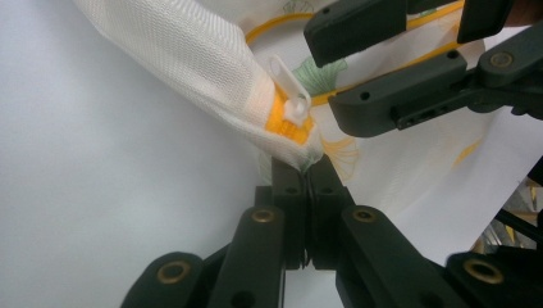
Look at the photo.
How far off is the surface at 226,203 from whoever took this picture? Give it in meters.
0.138
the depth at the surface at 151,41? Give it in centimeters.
8.3
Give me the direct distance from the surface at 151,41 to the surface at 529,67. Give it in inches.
4.7
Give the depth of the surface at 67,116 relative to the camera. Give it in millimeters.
117
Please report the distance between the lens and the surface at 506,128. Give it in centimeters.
24.3
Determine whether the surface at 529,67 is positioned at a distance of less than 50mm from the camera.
no
